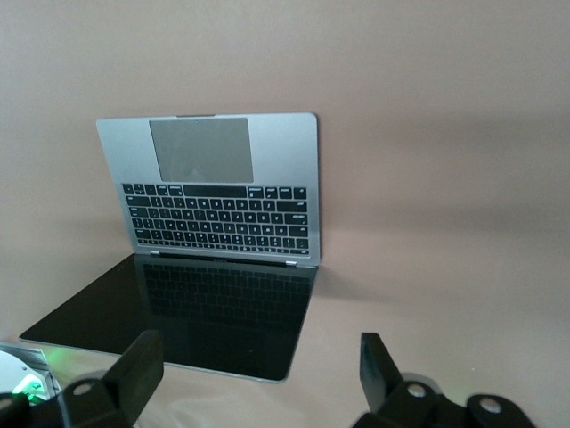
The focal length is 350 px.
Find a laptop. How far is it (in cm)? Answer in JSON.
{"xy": [218, 189], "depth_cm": 46.6}
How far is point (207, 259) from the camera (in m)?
0.522
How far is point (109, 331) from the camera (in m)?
0.374
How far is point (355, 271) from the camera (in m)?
0.483
